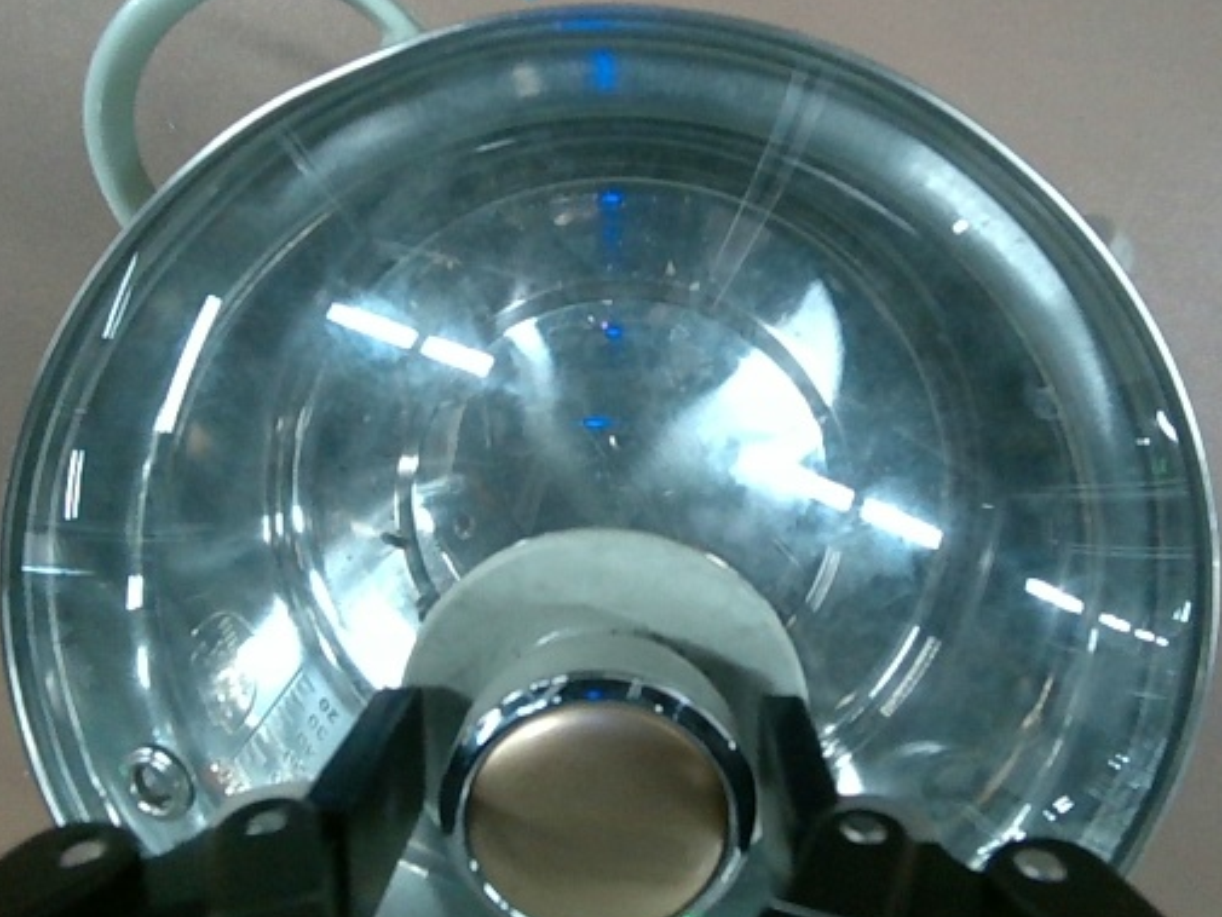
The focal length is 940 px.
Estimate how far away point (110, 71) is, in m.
0.177
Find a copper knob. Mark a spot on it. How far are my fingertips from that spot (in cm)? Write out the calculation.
Where the fingertips would meet: at (590, 771), depth ≈ 16.4 cm
Copper knob: at (601, 809), depth ≈ 13.1 cm
Forward = object depth - fingertip depth = 13.1 - 16.4 = -3.3 cm
Right of the fingertips ≈ 0.4 cm
Down from the fingertips ≈ -0.7 cm
Total distance = sqrt(forward^2 + right^2 + down^2) = sqrt((-3.3)^2 + 0.4^2 + (-0.7)^2) = 3.4 cm
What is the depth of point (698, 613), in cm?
15.2
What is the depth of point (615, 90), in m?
0.175
